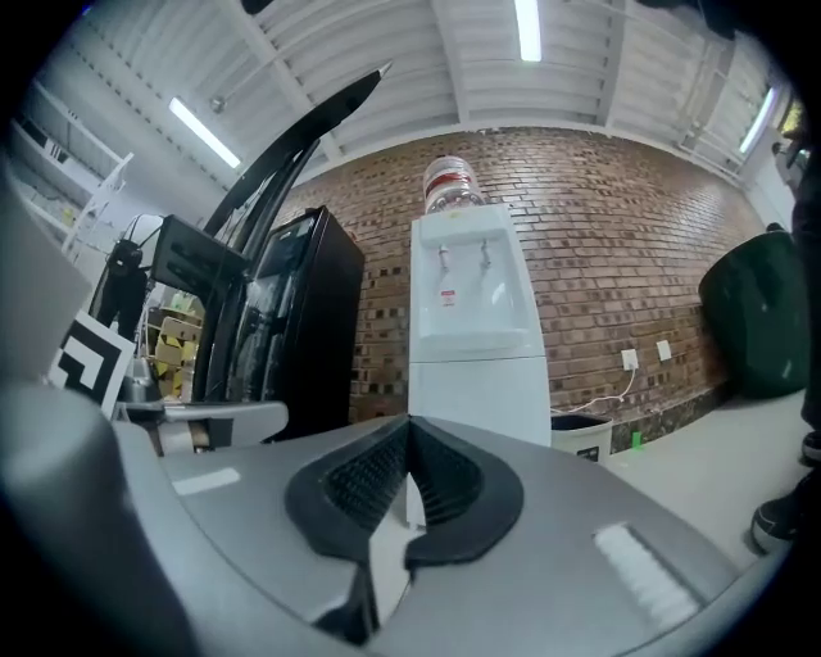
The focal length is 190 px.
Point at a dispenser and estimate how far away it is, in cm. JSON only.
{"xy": [473, 335], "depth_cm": 37.4}
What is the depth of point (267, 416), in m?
0.132
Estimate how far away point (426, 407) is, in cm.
38.6
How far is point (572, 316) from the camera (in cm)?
69.3
